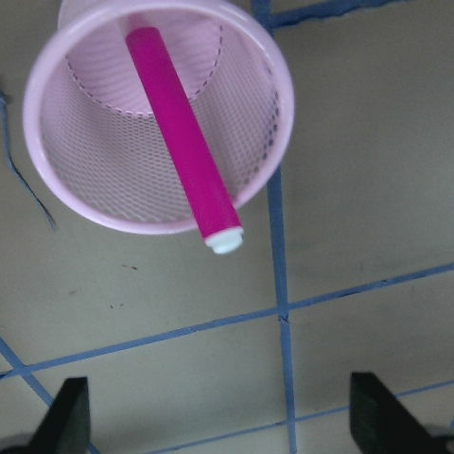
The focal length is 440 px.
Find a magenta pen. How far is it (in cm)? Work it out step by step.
Location: (178, 132)
Edge pixels: (166, 147), (201, 132)
Apparent span = sqrt((201 - 166)^2 + (147 - 132)^2) = 38 px
True span: about 1.4 cm
Distance from the camera = focal length * true span / apparent span = 440 * 1.4 / 38 = 16.2 cm
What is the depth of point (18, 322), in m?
0.352
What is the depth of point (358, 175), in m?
0.300
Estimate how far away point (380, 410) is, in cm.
12.2
